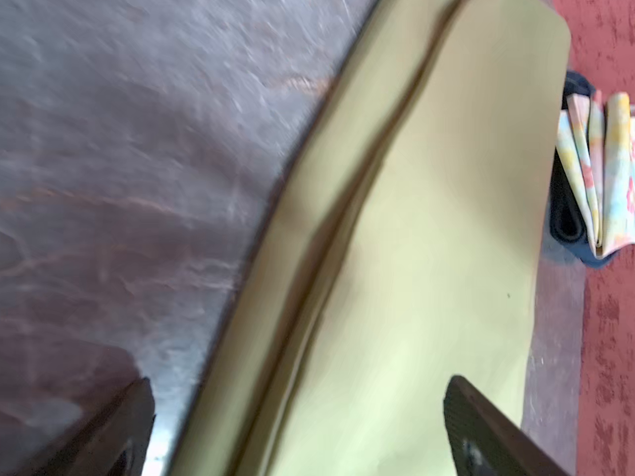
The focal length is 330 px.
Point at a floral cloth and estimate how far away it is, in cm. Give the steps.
Pixel: (613, 147)
Edges: (602, 257), (618, 93)
Apparent span = √((618 − 602)² + (257 − 93)²) = 165 px
Physical span ≈ 18.7 cm
Distance = focal length × physical span / apparent span = 330 × 18.7 / 165 = 37.4 cm
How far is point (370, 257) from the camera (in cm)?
13.4
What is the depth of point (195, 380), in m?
0.109
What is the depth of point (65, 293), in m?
0.085
